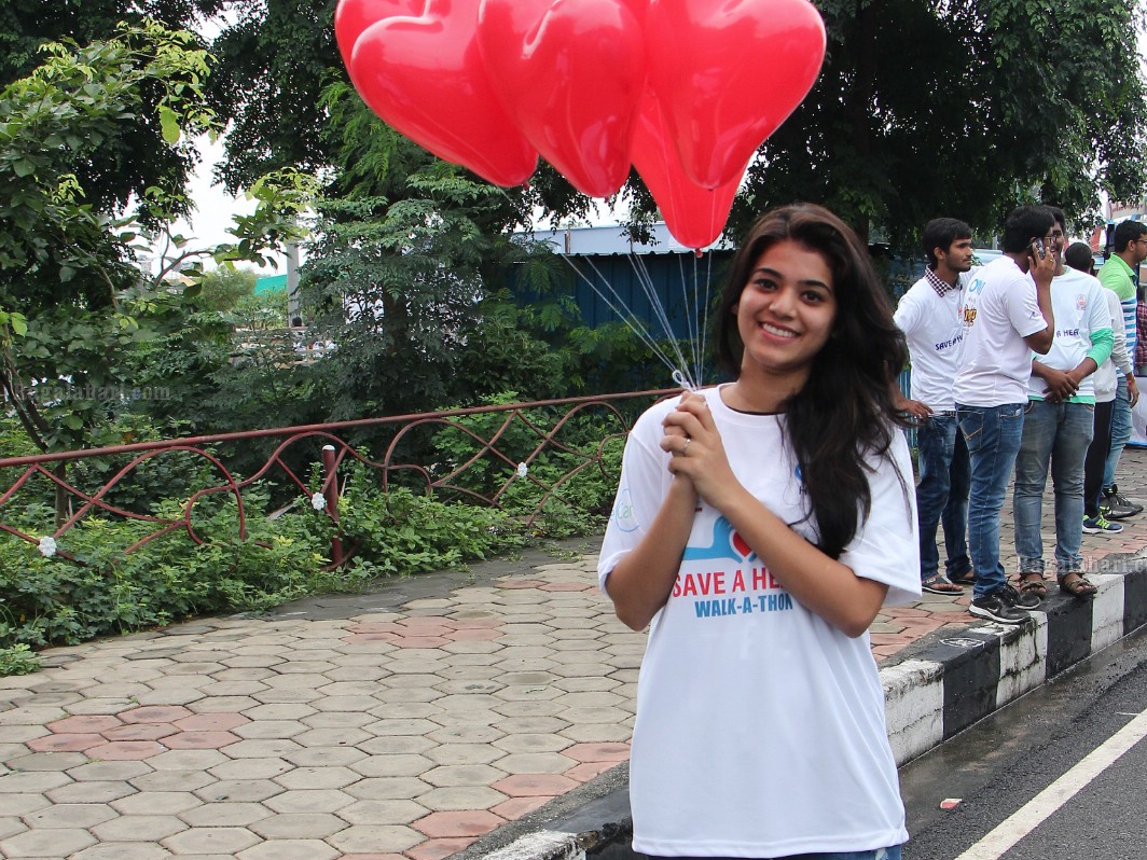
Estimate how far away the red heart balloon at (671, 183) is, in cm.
284.0
